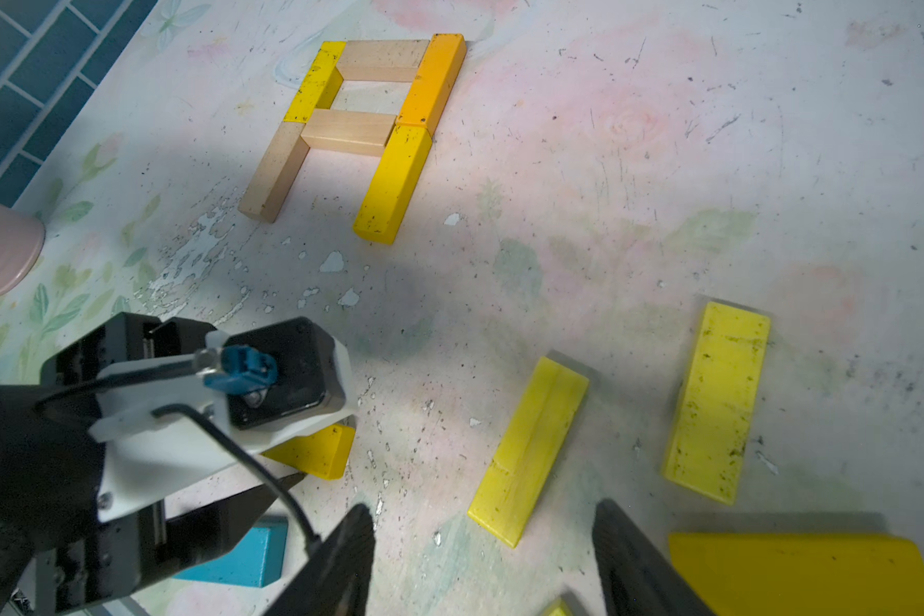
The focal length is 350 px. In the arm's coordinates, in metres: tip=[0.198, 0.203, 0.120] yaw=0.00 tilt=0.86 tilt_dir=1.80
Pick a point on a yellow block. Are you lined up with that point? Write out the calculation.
Yellow block: at (502, 507)
Where the gripper would land if lowered vertically: (521, 488)
Gap right in the image ≈ -0.010 m
Gap up in the image ≈ -0.009 m
Image right, in the arm's axes = (cos(yaw), sin(yaw)) = (cos(0.00), sin(0.00)) = (1.000, 0.000)
Image up, in the arm's axes = (-sin(yaw), cos(yaw)) = (0.000, 1.000)
Move = gap right × image right + gap up × image up = -0.010 × (1.000, 0.000) + (-0.009) × (0.000, 1.000) = (-0.010, -0.009) m
Goal = tip + move = (0.198, 0.203) + (-0.010, -0.009) = (0.188, 0.194) m
Distance to move = √((-0.010)² + (-0.009)²) = 0.013 m
Lined up (within 0.02 m)? 0.013 < 0.02, so yes
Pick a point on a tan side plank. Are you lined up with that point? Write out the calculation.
Tan side plank: at (336, 130)
Where the gripper would land if lowered vertically: (521, 488)
Gap right in the image ≈ -0.148 m
Gap up in the image ≈ 0.262 m
Image right, in the arm's axes = (cos(yaw), sin(yaw)) = (cos(0.00), sin(0.00)) = (1.000, 0.000)
Image up, in the arm's axes = (-sin(yaw), cos(yaw)) = (0.000, 1.000)
Move = gap right × image right + gap up × image up = -0.148 × (1.000, 0.000) + 0.262 × (0.000, 1.000) = (-0.148, 0.262) m
Goal = tip + move = (0.198, 0.203) + (-0.148, 0.262) = (0.050, 0.465) m
Distance to move = √((-0.148)² + 0.262²) = 0.301 m
Lined up (within 0.02 m)? 0.301 ≥ 0.02, so no
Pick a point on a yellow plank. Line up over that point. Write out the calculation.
Yellow plank: at (426, 100)
Where the gripper would land if lowered vertically: (521, 488)
Gap right in the image ≈ -0.066 m
Gap up in the image ≈ 0.270 m
Image right, in the arm's axes = (cos(yaw), sin(yaw)) = (cos(0.00), sin(0.00)) = (1.000, 0.000)
Image up, in the arm's axes = (-sin(yaw), cos(yaw)) = (0.000, 1.000)
Move = gap right × image right + gap up × image up = -0.066 × (1.000, 0.000) + 0.270 × (0.000, 1.000) = (-0.066, 0.270) m
Goal = tip + move = (0.198, 0.203) + (-0.066, 0.270) = (0.132, 0.473) m
Distance to move = √((-0.066)² + 0.270²) = 0.278 m
Already lined up (within 0.02 m)? 0.278 ≥ 0.02, so no
